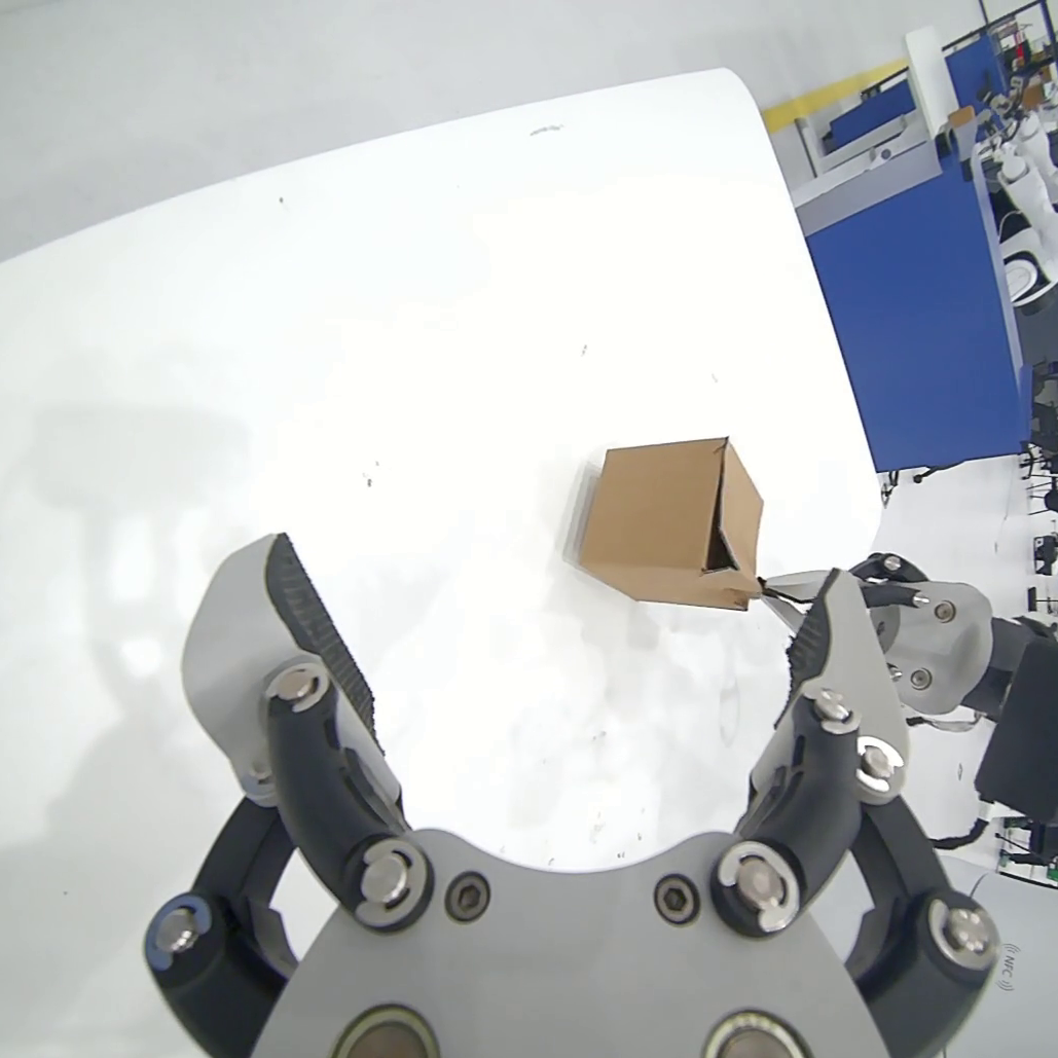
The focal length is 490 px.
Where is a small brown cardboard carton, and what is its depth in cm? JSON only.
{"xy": [672, 525], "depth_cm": 28.1}
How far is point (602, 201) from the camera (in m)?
0.35
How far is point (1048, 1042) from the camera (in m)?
0.32
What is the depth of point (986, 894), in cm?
43.5
